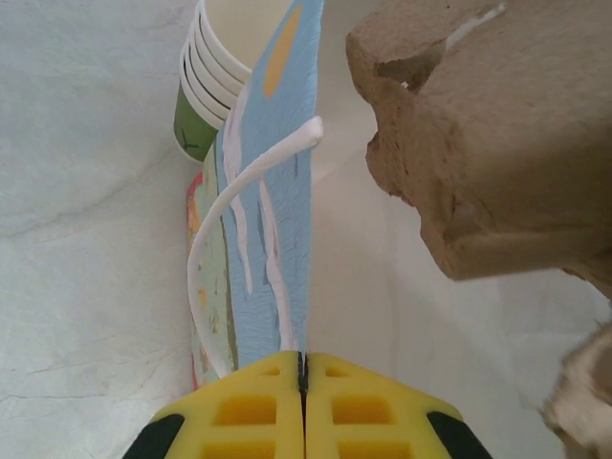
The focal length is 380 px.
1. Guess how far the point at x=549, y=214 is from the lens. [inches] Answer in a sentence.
The camera sees the point at x=549, y=214 at a depth of 3.0in.
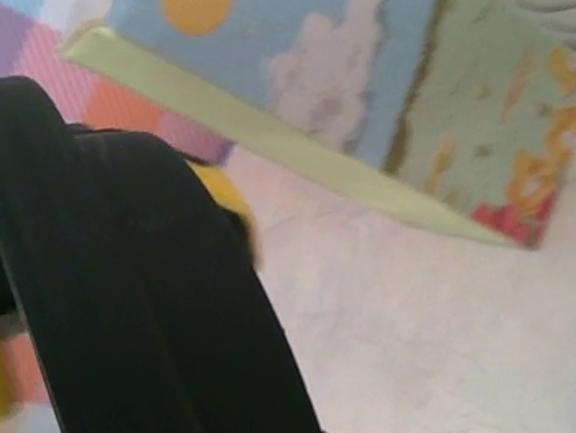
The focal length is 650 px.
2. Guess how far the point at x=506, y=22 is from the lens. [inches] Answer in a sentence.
The camera sees the point at x=506, y=22 at a depth of 13.5in.
